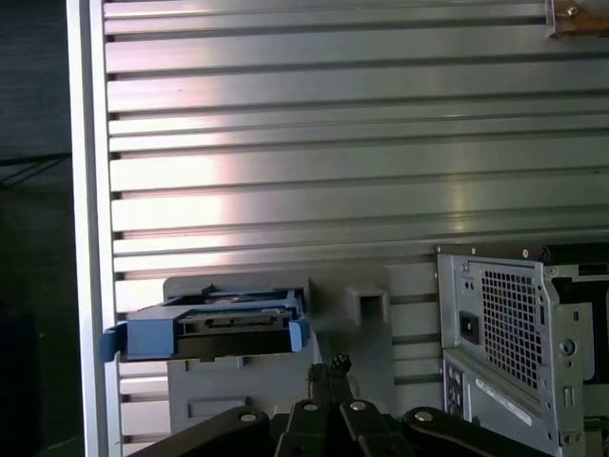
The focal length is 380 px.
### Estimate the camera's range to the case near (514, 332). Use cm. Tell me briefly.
Looks like 26.3 cm.

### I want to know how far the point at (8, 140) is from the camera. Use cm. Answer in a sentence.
That's 120.9 cm.

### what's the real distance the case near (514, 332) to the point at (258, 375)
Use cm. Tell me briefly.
About 22.5 cm apart.

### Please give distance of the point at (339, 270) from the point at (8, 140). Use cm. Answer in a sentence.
They're about 134.7 cm apart.

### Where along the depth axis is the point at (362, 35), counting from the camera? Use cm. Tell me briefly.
About 37.8 cm.

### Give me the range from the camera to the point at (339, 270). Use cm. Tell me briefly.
Close to 36.9 cm.

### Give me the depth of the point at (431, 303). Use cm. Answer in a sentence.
That's 37.3 cm.

